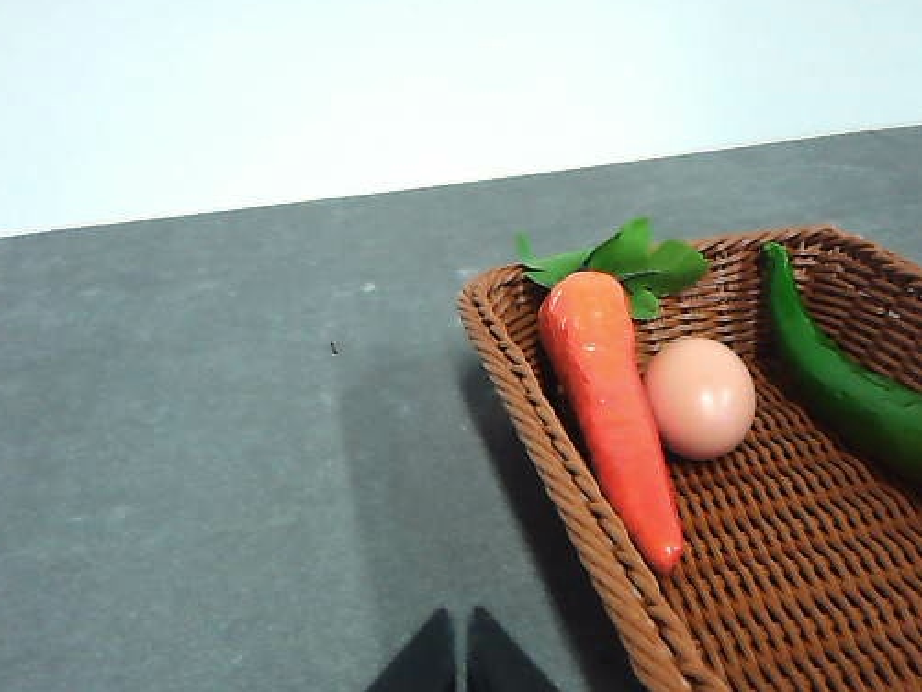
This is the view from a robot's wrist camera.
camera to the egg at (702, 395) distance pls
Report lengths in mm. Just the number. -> 323
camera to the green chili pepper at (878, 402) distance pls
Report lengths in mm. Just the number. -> 326
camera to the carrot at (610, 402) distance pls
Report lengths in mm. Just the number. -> 319
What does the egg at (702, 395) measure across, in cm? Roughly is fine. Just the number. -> 4
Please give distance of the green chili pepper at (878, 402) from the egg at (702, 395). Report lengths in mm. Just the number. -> 69
